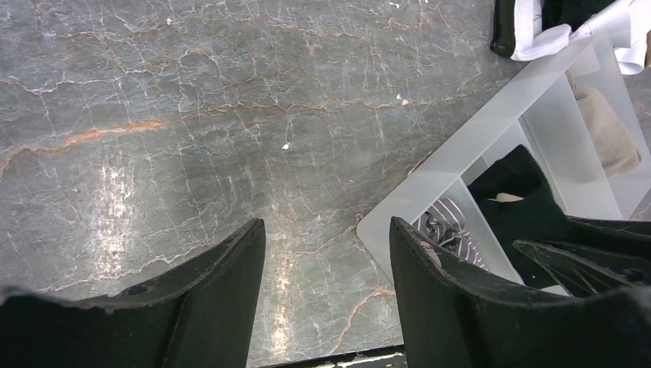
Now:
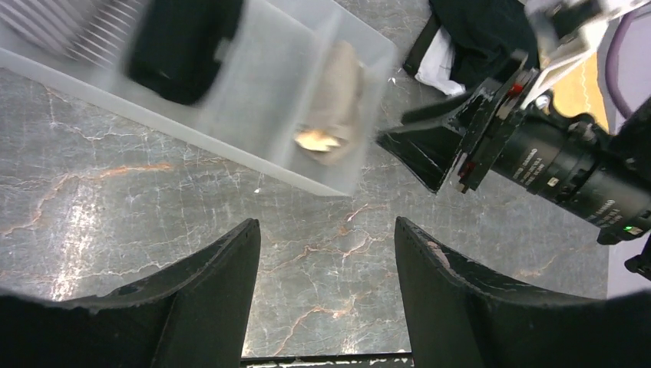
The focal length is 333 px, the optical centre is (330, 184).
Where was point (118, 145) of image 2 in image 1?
[81, 98]
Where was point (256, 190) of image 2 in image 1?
[285, 146]
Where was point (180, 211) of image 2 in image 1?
[185, 185]
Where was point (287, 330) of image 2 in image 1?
[343, 322]
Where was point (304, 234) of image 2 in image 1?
[353, 198]
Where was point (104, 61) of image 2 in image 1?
out of view
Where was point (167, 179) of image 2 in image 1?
[160, 141]
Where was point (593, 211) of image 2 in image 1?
moved
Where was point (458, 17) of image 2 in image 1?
out of view
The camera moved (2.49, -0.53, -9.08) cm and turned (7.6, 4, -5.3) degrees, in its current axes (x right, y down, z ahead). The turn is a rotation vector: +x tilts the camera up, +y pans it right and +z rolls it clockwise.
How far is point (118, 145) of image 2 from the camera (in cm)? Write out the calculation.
In image 1: (81, 98)
Lens distortion: small
Corrected for the turn = (81, 98) rotated by (-7.6, -4, 5.3) degrees = (59, 116)
Shift in x = 59 - 118 = -59 px
Pixels from centre = 59 - 330 = -271 px
Depth = (focal length * move right - pixels from centre * move ahead) / shift = (333 * 2.49 - (-271) * (-9.08)) / (-59) = (829.17 - 2460.68) / (-59) = -1631.51 / (-59) = 27.7 cm
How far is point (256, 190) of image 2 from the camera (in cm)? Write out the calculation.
In image 1: (285, 146)
Lens distortion: small
Corrected for the turn = (285, 146) rotated by (-7.6, -4, 5.3) degrees = (263, 185)
Shift in x = 263 - 256 = 7 px, too small to triangulate
Depth: about 32.8 cm
